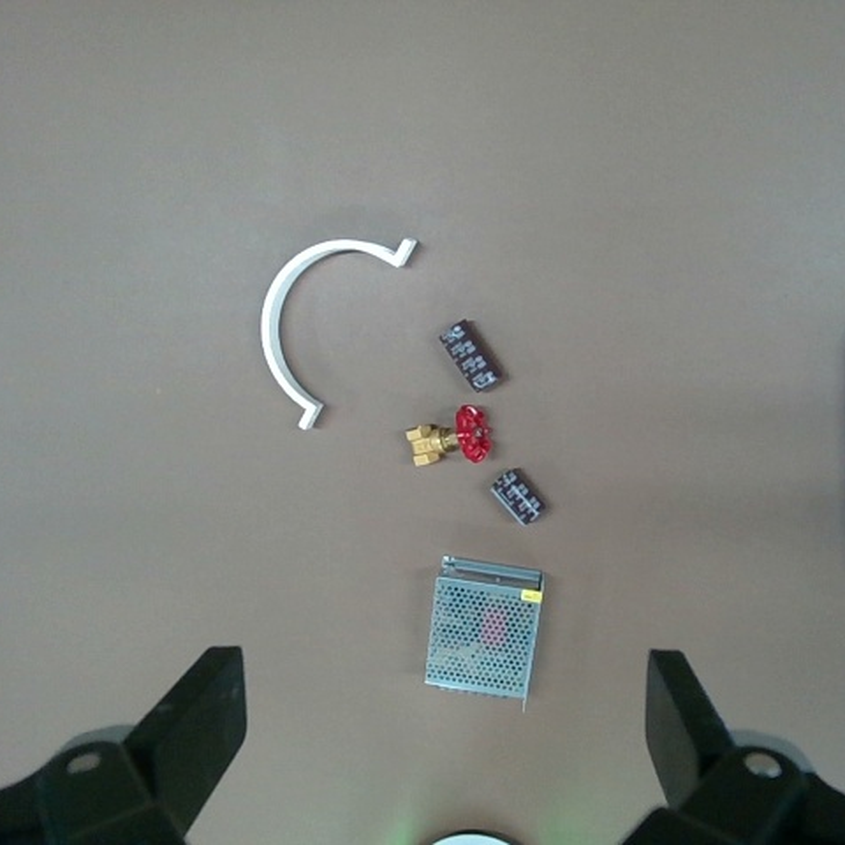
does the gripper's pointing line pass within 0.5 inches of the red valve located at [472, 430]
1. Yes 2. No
2
